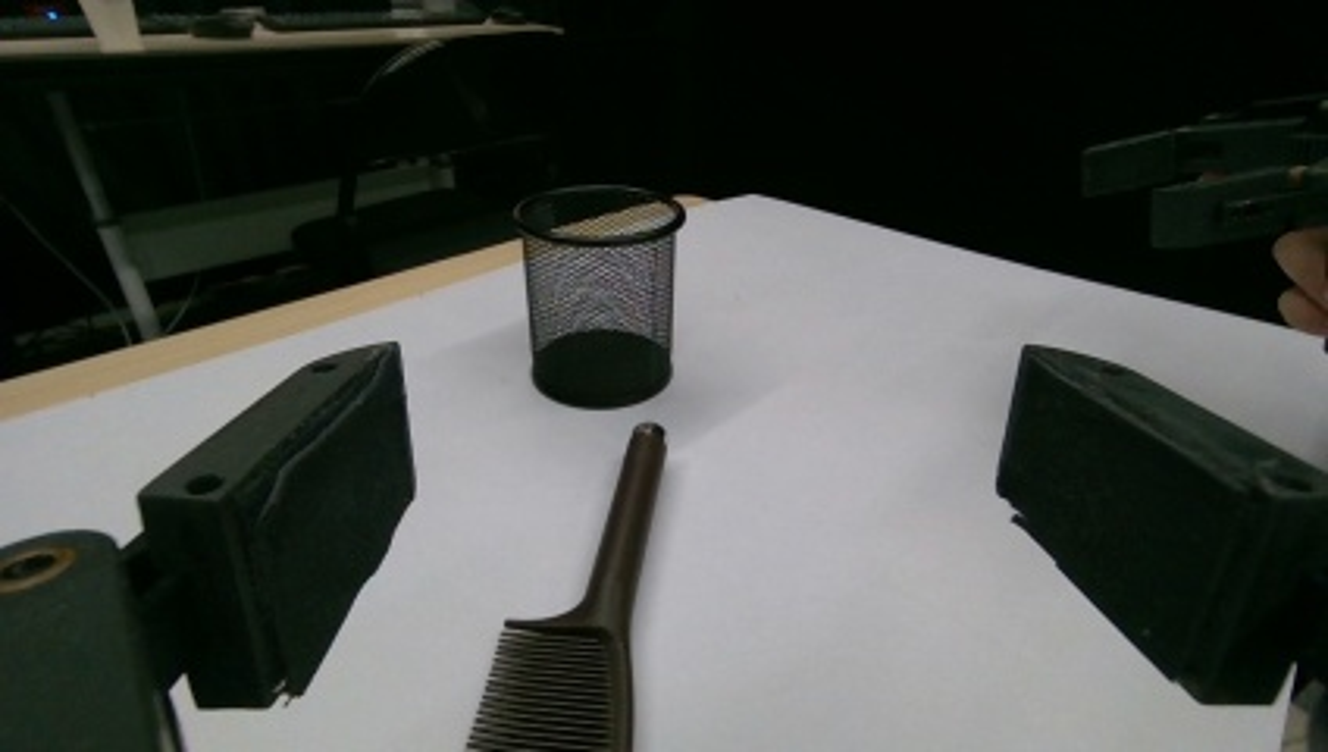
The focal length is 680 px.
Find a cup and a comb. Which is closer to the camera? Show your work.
Cup: pixel (587, 289), depth ~ 33.8 cm
Comb: pixel (555, 706), depth ~ 20.9 cm
Depths: 20.9 < 33.8
Closer to the camera: comb
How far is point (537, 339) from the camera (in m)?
0.373
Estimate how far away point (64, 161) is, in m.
1.393
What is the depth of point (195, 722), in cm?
21.4
